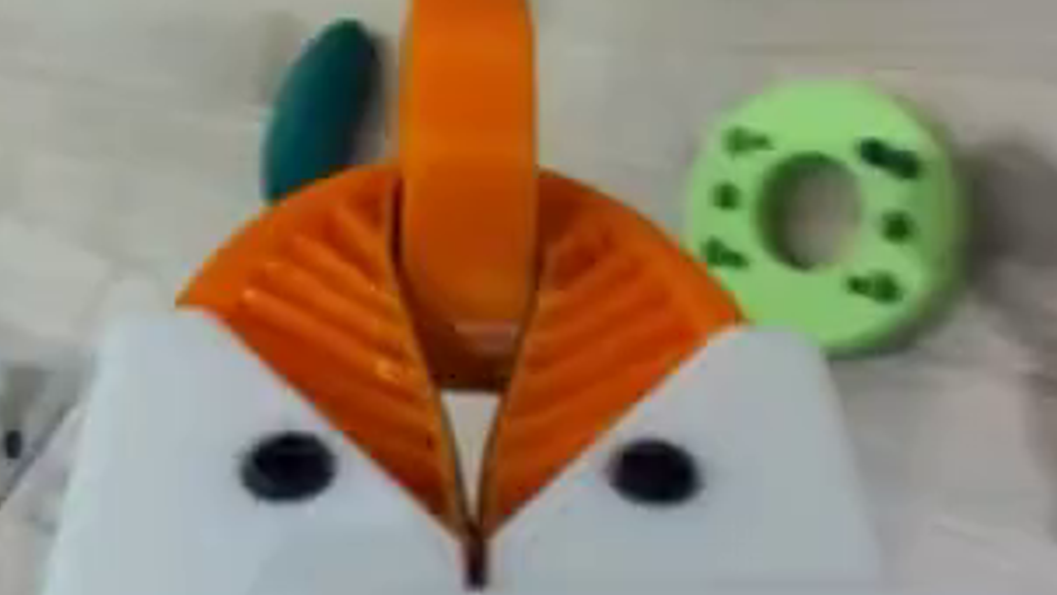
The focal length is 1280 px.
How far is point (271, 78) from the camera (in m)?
0.603
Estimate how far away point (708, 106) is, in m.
0.460
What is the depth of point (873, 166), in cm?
39.3
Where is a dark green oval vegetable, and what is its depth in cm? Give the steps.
Position in the image: (323, 103)
Edges: (278, 101), (361, 127)
Span in pixels = √((361 - 278)² + (127 - 101)²) = 87 px
Actual span ≈ 3.8 cm
Distance = focal length × actual span / span in pixels = 1280 × 3.8 / 87 = 55.9 cm
